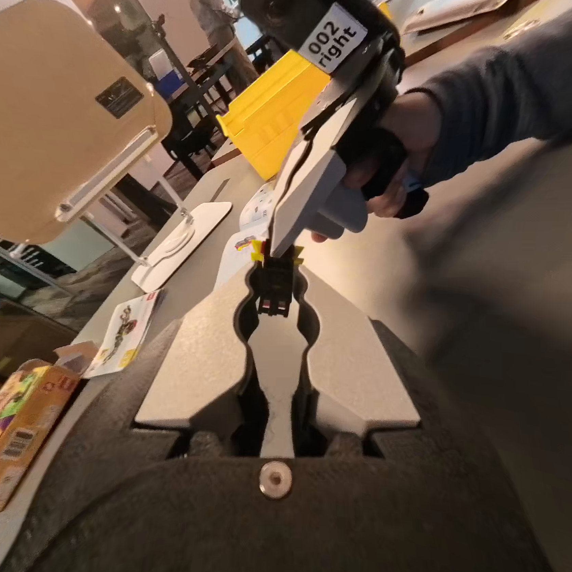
Can you see whether the spot at x=567, y=452 or the spot at x=160, y=107 is farther from the camera?
Answer:
spot at x=160, y=107
How far into the scene is the spot at x=386, y=314, counting from the camera in inches? Just the number.
Answer:
8.2
For this image, determine the depth of the spot at x=493, y=266. Give it in inches. Just the number.
Answer:
7.5
What's the as-the-crow-flies distance from the spot at x=567, y=452 to the spot at x=386, y=314 in inches? Just the number.
Answer:
4.4
Depth order question: does the spot at x=10, y=61 come after the spot at x=131, y=47 going away from the camera?
Answer:
no
I need to know if the spot at x=2, y=466 is closer than 20 inches to the camera.
Answer:
yes
